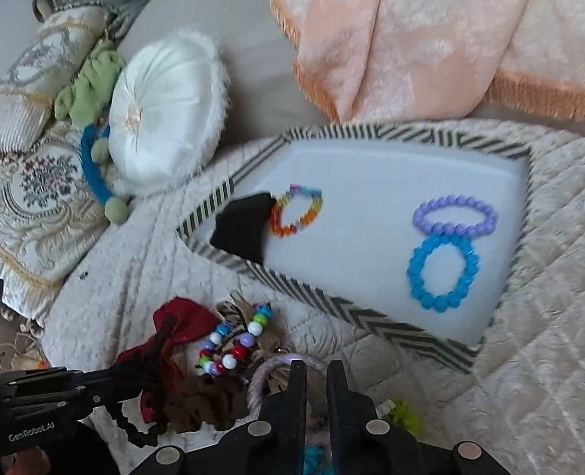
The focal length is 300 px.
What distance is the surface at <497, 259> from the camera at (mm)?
178 millimeters.
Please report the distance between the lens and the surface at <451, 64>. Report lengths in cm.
31.0 centimeters.
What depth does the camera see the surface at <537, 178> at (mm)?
226 millimeters.
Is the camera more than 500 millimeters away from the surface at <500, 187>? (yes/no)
No.
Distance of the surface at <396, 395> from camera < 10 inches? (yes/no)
Yes.
